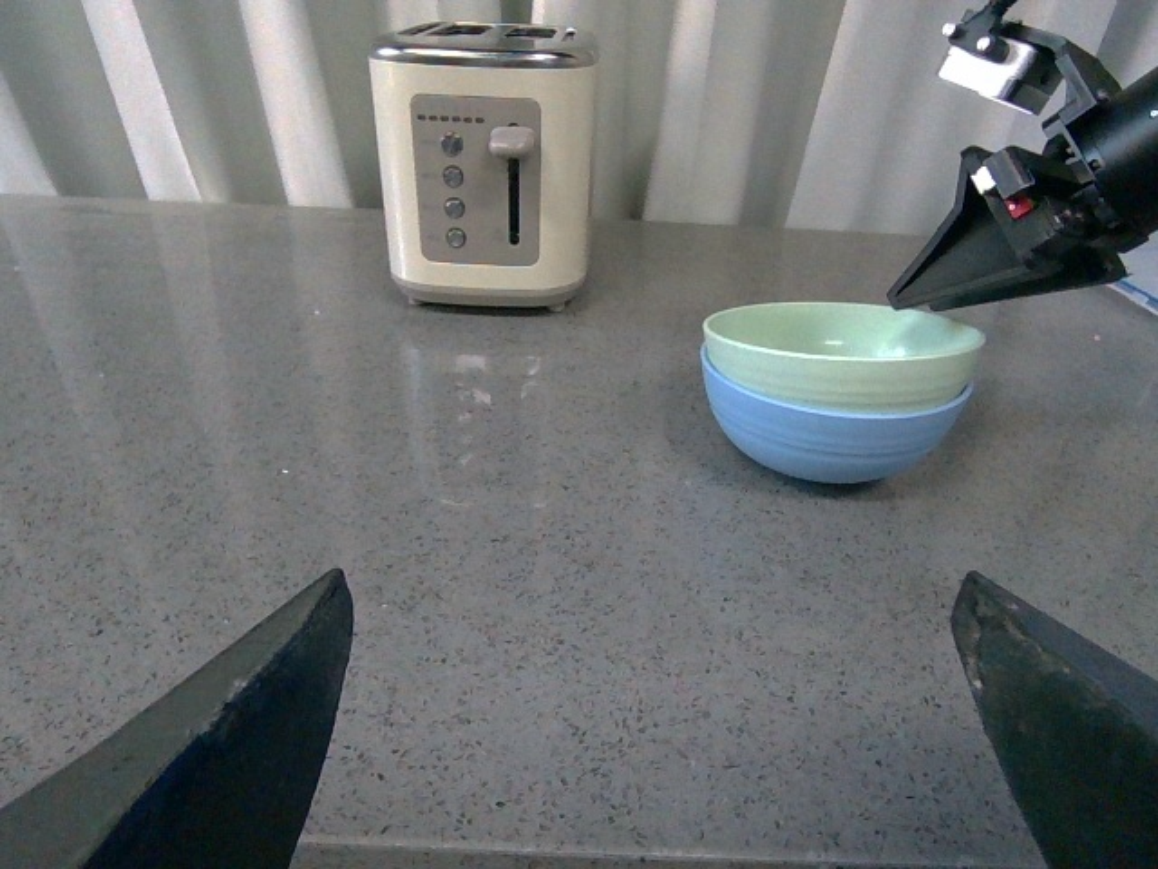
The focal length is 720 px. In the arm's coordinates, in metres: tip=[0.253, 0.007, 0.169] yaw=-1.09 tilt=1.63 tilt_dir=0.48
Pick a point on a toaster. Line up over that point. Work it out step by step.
Toaster: at (484, 107)
Going straight down, the gripper lands: below the image
Error right in the image ≈ -0.071 m
Error up in the image ≈ 0.433 m
Image right, in the arm's axes = (cos(yaw), sin(yaw)) = (cos(-1.09), sin(-1.09)) = (0.462, -0.887)
Image up, in the arm's axes = (-sin(yaw), cos(yaw)) = (0.887, 0.462)
Move = error right × image right + error up × image up = -0.071 × (0.462, -0.887) + 0.433 × (0.887, 0.462) = (0.351, 0.263) m
New position = tip + move = (0.253, 0.007) + (0.351, 0.263) = (0.604, 0.270) m
Length of the move = √(0.351² + 0.263²) = 0.439 m
Lined up before moving (within 0.02 m)? 0.439 ≥ 0.02, so no
